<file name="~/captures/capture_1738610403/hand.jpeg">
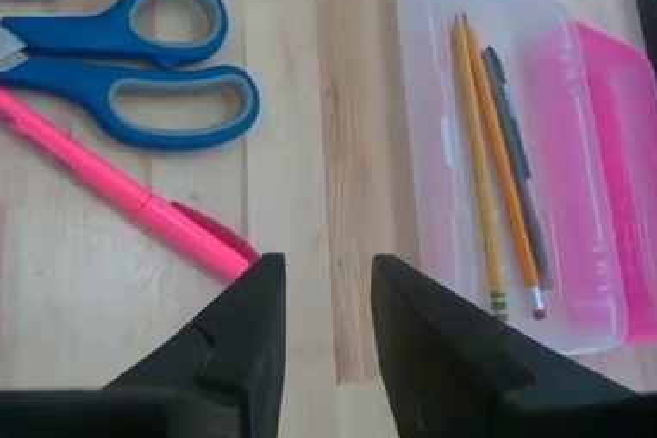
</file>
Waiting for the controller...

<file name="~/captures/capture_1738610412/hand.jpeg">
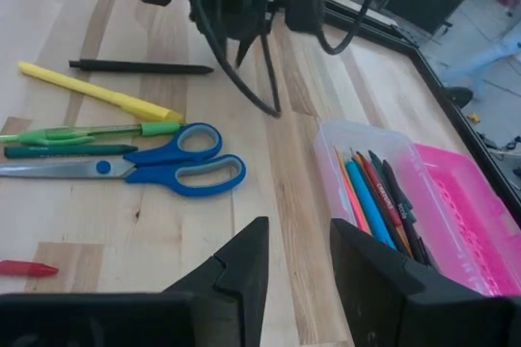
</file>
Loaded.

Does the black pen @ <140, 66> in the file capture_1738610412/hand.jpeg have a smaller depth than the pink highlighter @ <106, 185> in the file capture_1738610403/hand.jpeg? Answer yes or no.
no
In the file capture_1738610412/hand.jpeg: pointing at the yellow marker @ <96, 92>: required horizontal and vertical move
left: 16.5 cm and up: 2.7 cm
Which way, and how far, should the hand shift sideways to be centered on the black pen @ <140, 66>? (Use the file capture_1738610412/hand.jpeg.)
left: 14.4 cm
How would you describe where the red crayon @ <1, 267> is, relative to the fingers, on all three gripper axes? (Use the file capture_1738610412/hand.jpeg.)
left: 16.6 cm, down: 5.7 cm and forward: 5.3 cm
